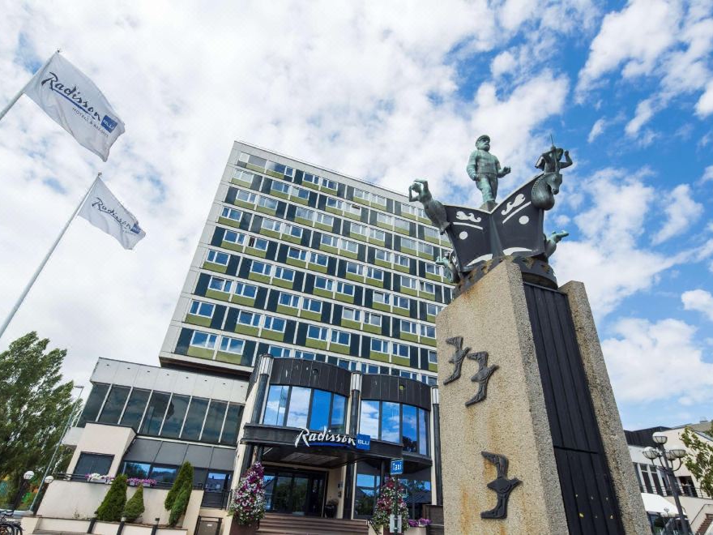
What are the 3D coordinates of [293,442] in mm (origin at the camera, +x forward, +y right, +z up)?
(20930, -3219, -8964)

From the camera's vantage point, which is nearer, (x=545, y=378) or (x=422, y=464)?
(x=545, y=378)

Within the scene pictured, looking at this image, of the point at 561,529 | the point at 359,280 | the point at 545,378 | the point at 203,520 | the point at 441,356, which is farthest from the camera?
the point at 359,280

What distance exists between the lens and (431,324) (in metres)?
44.1

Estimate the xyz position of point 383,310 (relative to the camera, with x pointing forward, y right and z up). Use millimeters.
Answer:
(42963, 2875, -4481)

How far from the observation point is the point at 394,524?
48.8 ft

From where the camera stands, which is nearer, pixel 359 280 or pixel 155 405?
pixel 155 405

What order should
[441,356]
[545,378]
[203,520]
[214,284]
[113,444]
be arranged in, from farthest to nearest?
[214,284], [113,444], [203,520], [441,356], [545,378]

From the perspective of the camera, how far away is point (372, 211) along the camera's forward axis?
4924 cm

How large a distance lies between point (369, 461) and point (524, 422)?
78.1 feet

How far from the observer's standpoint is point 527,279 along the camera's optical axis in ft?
17.1

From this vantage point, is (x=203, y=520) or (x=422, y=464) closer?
(x=203, y=520)

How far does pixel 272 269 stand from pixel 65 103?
91.8 ft

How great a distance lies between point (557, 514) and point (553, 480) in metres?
0.27

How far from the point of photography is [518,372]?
4.23m

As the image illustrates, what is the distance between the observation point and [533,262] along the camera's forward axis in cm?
523

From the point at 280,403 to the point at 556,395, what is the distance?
21187 mm

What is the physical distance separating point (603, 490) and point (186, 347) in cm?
3403

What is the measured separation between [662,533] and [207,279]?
37335 millimetres

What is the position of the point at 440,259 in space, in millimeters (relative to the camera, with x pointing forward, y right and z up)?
(6403, 1320, 122)

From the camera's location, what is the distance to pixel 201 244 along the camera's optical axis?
125 ft

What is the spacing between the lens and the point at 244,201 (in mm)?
42369

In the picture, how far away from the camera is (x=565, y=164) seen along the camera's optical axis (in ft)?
16.9
